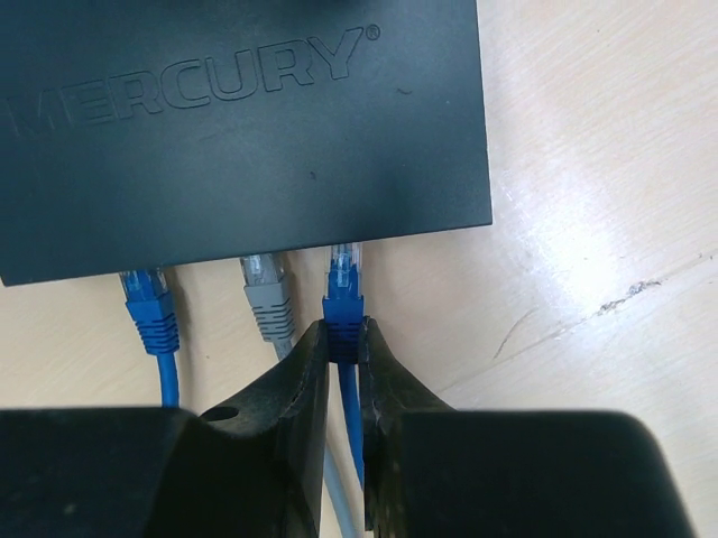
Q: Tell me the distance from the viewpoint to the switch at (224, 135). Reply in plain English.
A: The camera is 0.126 m from the switch at (224, 135).
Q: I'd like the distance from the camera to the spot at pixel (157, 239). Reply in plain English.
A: I'd say 0.134 m.
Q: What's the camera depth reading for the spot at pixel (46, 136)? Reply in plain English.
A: It's 0.129 m away.
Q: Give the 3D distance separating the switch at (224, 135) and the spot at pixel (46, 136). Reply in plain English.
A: About 0.054 m apart.
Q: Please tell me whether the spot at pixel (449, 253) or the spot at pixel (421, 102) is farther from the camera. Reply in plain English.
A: The spot at pixel (449, 253) is further.
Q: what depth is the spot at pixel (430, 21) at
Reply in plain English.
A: About 0.117 m from the camera.
